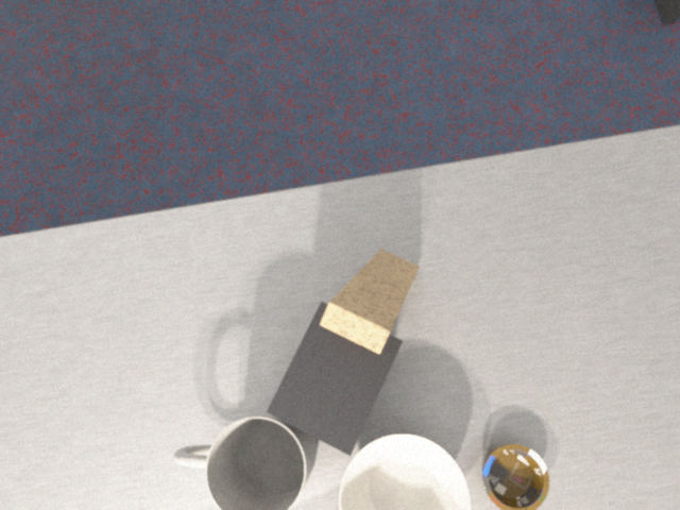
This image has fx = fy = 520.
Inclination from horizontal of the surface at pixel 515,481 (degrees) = 0 deg
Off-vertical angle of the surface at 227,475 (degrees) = 1 deg
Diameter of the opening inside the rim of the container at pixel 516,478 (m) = 0.049 m
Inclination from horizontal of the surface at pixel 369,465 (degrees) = 59 deg
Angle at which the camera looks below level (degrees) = 76 deg
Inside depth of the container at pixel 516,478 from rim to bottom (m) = 0.022 m
